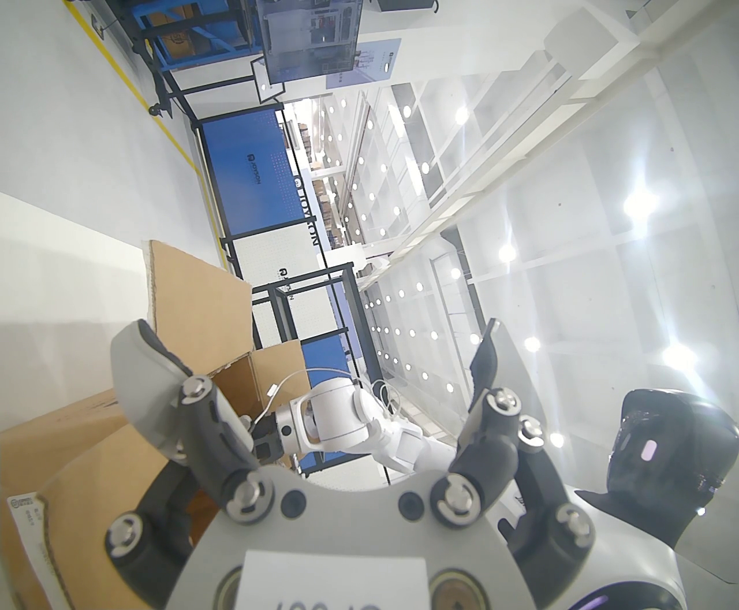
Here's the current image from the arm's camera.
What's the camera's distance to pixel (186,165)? ~262 centimetres.
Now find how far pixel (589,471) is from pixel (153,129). ~689 centimetres.
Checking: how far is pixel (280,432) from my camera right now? ~39 centimetres.
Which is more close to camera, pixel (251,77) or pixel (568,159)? Pixel (251,77).
